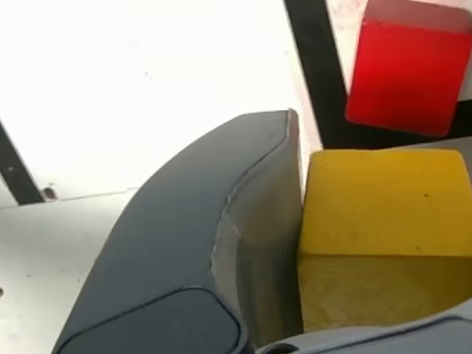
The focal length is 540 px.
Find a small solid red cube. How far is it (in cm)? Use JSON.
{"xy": [416, 44], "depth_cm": 19.2}
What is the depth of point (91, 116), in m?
0.276
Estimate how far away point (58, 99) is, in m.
0.275
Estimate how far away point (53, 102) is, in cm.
27.7
